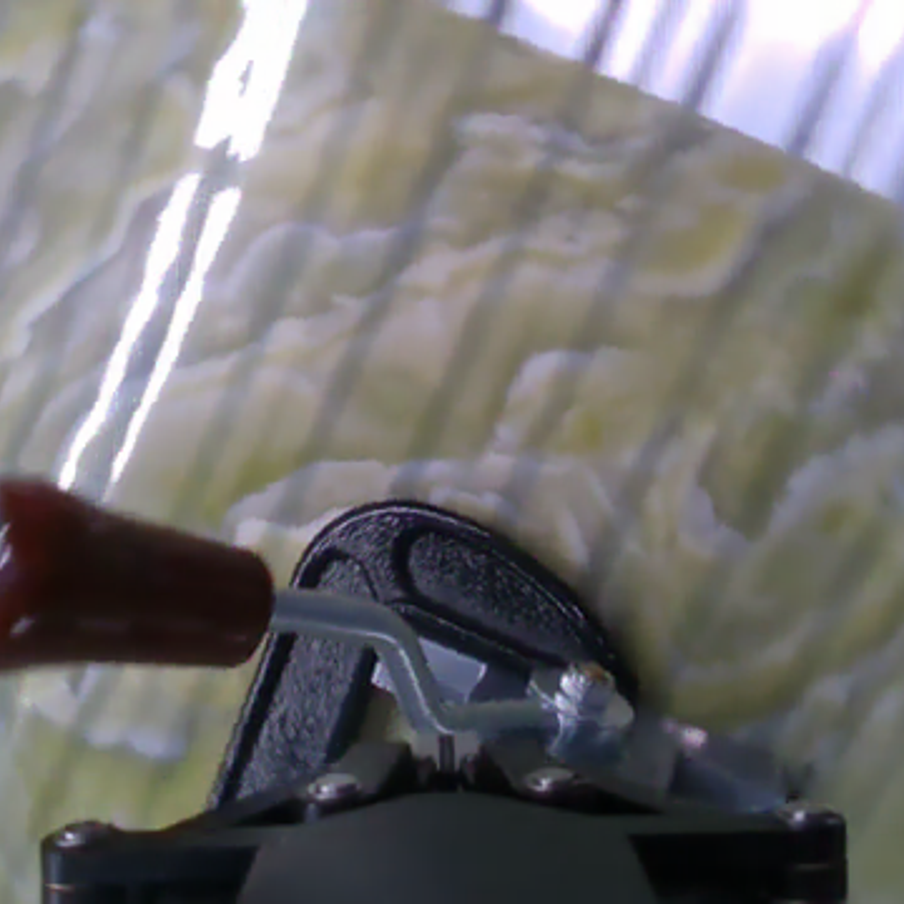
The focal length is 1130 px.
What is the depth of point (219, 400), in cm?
45.6
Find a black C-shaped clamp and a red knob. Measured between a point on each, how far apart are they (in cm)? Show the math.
Black C-shaped clamp: at (405, 583), depth: about 42.6 cm
Red knob: at (84, 578), depth: about 22.8 cm
Difference in the image plane: about 6.0 cm
Depth difference = 42.6 - 22.8 = 19.8 cm
Straight-line distance = sqrt(difference in the image plane^2 + depth difference^2) = sqrt(6.0^2 + 19.8^2) = 20.7 cm
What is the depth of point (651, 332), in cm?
41.1
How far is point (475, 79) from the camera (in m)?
0.422
